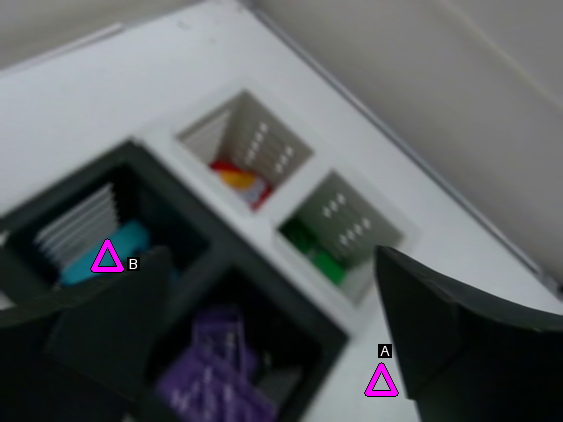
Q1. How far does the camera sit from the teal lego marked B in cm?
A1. 24.8 centimetres.

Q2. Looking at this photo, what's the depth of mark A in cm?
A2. 34.4 centimetres.

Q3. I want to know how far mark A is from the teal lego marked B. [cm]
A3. 28.1 centimetres.

